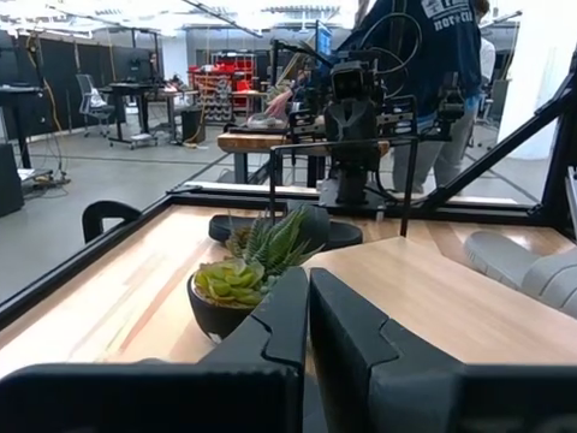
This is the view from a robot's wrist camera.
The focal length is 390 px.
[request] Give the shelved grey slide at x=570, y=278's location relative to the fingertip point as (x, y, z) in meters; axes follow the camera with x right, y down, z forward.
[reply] 0.299, 0.043, 0.298
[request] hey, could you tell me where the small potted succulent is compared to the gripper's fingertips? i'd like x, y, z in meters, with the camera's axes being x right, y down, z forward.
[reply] -0.052, 0.038, 0.245
